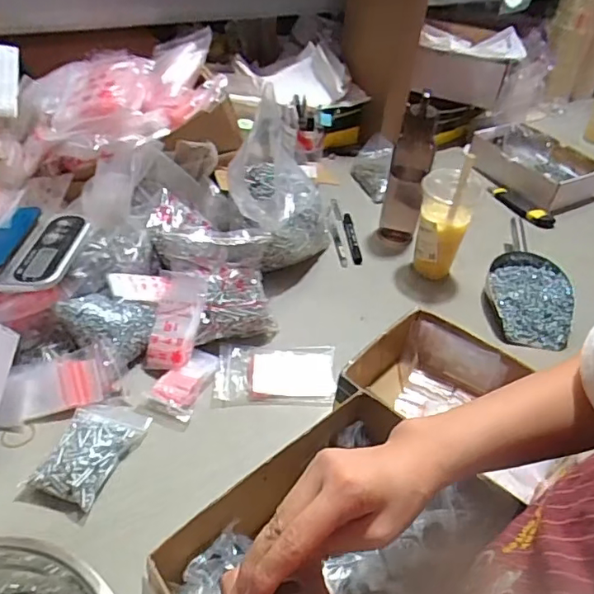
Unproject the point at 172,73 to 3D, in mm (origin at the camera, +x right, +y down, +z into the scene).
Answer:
(-197, -352, 864)

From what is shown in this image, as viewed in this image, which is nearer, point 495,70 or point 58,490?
point 58,490

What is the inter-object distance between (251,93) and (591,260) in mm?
793

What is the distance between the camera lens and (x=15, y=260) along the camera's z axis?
0.641 metres

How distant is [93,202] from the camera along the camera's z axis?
2.316 ft

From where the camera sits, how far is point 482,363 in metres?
0.662

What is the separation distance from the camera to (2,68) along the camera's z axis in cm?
82.7

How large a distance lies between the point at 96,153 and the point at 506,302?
62.6 centimetres

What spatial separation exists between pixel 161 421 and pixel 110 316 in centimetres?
14.7

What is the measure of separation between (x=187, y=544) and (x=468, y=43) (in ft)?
4.203

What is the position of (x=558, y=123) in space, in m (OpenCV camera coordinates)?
(0.695, -0.460, 1.415)

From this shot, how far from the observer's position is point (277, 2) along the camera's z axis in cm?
103.1

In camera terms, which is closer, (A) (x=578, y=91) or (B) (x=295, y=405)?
(B) (x=295, y=405)

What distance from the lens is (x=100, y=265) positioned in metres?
0.713

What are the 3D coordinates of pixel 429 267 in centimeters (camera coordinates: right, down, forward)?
(21.3, -4.7, 85.7)

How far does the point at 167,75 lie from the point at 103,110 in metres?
0.163

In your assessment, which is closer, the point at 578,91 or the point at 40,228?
the point at 40,228

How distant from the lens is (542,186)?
105.1cm

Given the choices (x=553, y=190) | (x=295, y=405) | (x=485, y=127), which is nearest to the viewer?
(x=295, y=405)

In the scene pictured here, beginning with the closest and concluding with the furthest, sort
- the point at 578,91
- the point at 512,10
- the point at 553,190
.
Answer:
the point at 553,190 < the point at 512,10 < the point at 578,91

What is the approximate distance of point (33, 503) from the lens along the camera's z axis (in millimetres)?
552

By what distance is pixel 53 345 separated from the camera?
666 mm

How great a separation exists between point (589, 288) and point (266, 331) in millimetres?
768
